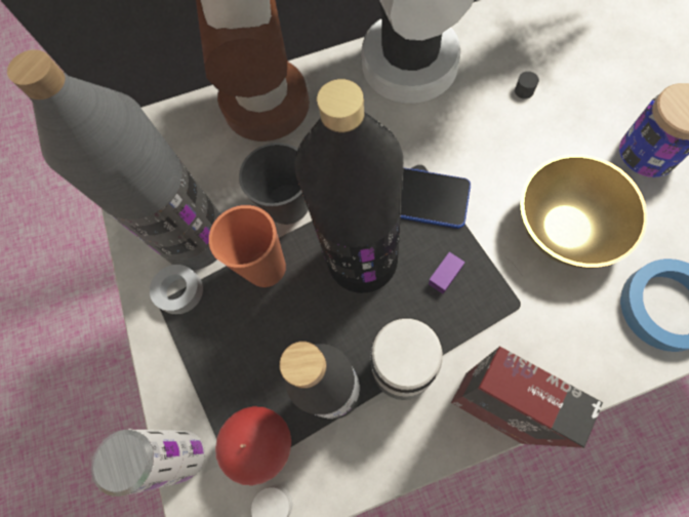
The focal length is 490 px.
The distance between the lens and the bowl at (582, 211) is 24 inches.
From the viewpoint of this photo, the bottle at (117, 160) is 16 inches away.
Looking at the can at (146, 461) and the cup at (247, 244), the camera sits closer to the can.
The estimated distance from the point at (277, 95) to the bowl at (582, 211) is 17 inches.
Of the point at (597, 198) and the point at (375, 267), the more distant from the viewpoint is the point at (597, 198).
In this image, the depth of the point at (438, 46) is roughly 25 inches.
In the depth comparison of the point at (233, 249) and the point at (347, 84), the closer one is the point at (347, 84).
